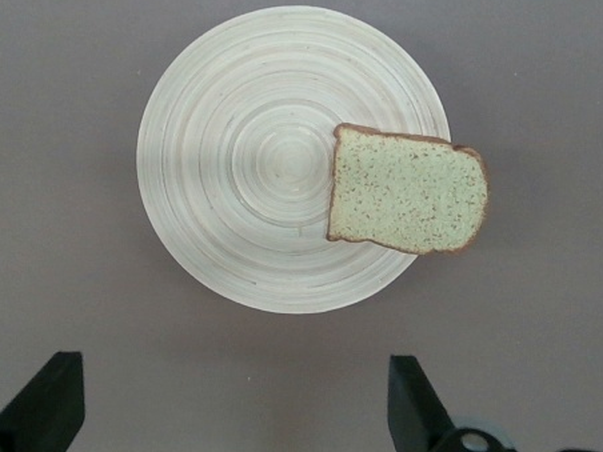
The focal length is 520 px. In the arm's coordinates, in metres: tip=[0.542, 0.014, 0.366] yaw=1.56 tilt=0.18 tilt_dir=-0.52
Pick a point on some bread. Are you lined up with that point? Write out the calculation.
Bread: at (410, 194)
Going straight down, the gripper lands at: (292, 143)
Offset right in the image ≈ 0.108 m
Offset up in the image ≈ -0.038 m
Image right, in the arm's axes = (cos(yaw), sin(yaw)) = (cos(1.56), sin(1.56)) = (0.011, 1.000)
Image up, in the arm's axes = (-sin(yaw), cos(yaw)) = (-1.000, 0.011)
Move = offset right × image right + offset up × image up = 0.108 × (0.011, 1.000) + (-0.038) × (-1.000, 0.011) = (0.039, 0.108) m
Target = tip + move = (0.542, 0.014) + (0.039, 0.108) = (0.581, 0.122) m
Distance to move = √(0.039² + 0.108²) = 0.115 m
Lined up (within 0.02 m)? 0.115 ≥ 0.02, so no
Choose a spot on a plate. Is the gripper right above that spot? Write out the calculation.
Plate: at (244, 111)
Going straight down, the gripper lands at: (292, 143)
Offset right in the image ≈ -0.046 m
Offset up in the image ≈ 0.034 m
Image right, in the arm's axes = (cos(yaw), sin(yaw)) = (cos(1.56), sin(1.56)) = (0.011, 1.000)
Image up, in the arm's axes = (-sin(yaw), cos(yaw)) = (-1.000, 0.011)
Move = offset right × image right + offset up × image up = -0.046 × (0.011, 1.000) + 0.034 × (-1.000, 0.011) = (-0.035, -0.046) m
Target = tip + move = (0.542, 0.014) + (-0.035, -0.046) = (0.507, -0.032) m
Distance to move = √((-0.035)² + (-0.046)²) = 0.058 m
Lined up (within 0.02 m)? 0.058 ≥ 0.02, so no
